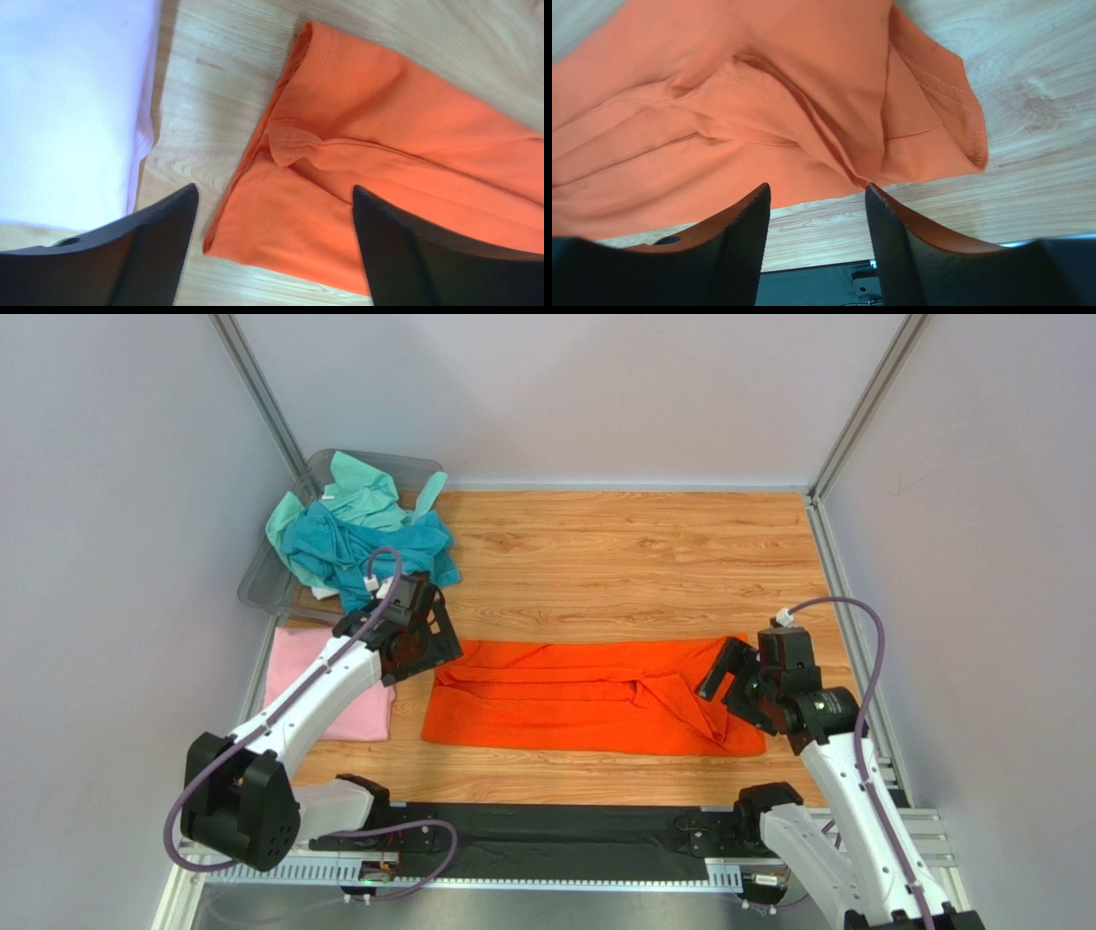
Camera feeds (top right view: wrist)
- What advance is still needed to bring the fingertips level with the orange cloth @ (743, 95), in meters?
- Looks like 0.098 m.
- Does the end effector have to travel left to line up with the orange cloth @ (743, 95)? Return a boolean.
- True
